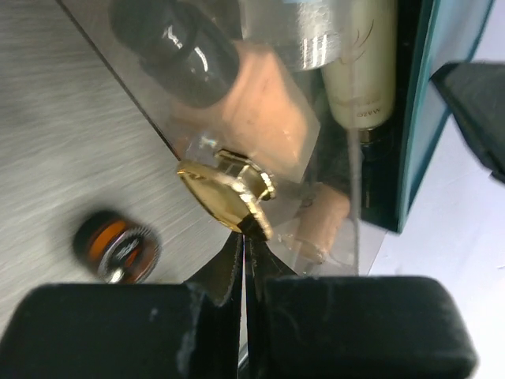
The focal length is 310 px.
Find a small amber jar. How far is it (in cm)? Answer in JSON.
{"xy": [118, 248], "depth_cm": 18.9}
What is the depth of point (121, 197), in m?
0.21
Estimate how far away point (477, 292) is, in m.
0.56
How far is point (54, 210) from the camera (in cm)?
17.4
